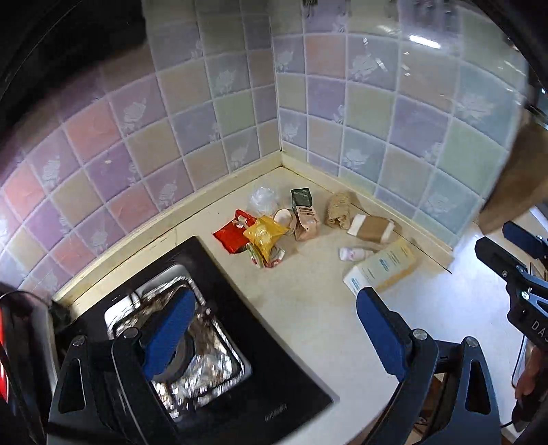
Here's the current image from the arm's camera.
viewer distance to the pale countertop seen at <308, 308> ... 0.323 metres
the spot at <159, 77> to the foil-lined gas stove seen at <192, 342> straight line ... 0.455 metres
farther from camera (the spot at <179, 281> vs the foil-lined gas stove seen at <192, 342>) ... the spot at <179, 281>
